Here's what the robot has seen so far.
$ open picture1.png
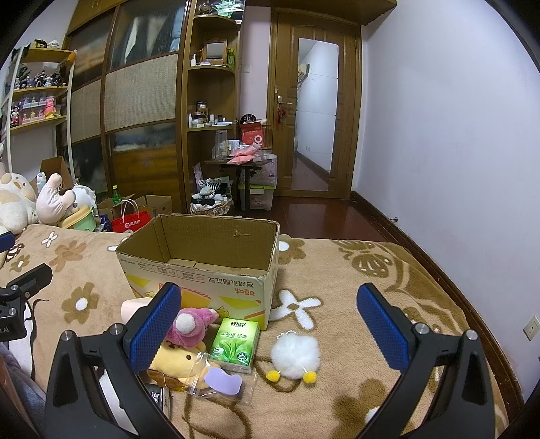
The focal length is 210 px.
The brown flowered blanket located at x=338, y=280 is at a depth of 372 millimetres.
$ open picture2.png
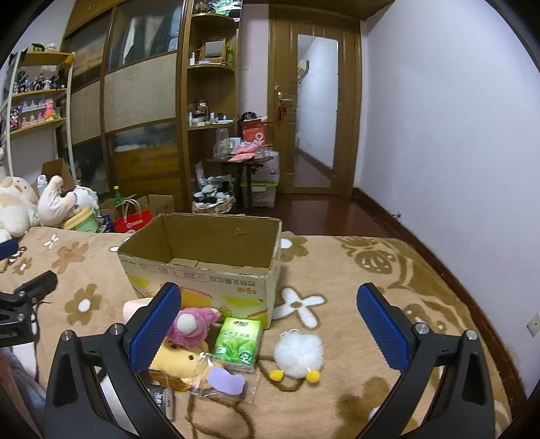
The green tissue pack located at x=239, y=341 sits 230 millimetres from the camera.
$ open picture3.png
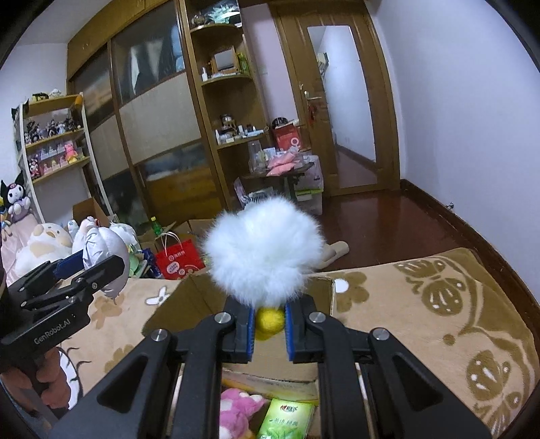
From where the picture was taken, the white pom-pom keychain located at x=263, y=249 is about 95 millimetres away.
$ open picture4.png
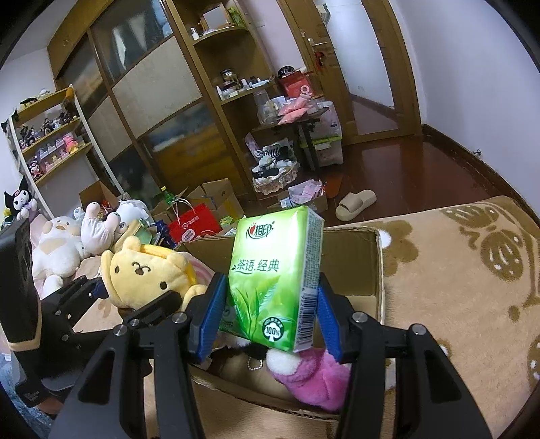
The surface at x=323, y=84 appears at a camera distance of 1330 millimetres.
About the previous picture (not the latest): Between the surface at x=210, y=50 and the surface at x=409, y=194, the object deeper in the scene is the surface at x=409, y=194.
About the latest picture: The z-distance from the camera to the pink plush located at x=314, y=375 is 90 millimetres.
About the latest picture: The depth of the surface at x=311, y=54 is 1173 millimetres.
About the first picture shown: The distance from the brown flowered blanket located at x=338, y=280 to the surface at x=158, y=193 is 1461 millimetres.
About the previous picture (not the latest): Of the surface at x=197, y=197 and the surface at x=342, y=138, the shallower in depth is the surface at x=197, y=197.
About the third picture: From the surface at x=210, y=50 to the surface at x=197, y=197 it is 1114 millimetres.
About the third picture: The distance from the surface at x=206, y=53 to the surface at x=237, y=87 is 361 millimetres.
